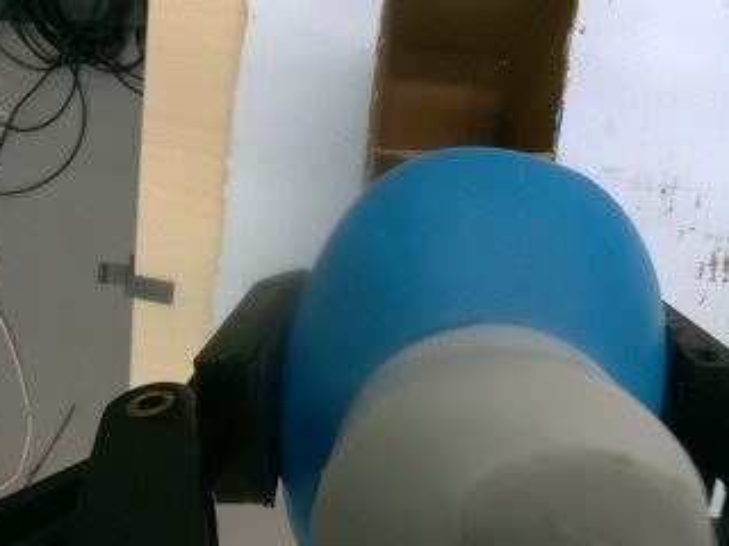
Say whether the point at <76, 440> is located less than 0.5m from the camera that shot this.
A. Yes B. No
B
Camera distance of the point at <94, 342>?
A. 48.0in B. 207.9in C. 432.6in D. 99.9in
A
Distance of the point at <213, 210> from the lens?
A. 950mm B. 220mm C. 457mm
C
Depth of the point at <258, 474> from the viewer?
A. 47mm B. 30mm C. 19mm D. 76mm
D
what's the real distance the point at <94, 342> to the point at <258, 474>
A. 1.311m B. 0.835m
A
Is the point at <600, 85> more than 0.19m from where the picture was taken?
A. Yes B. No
A
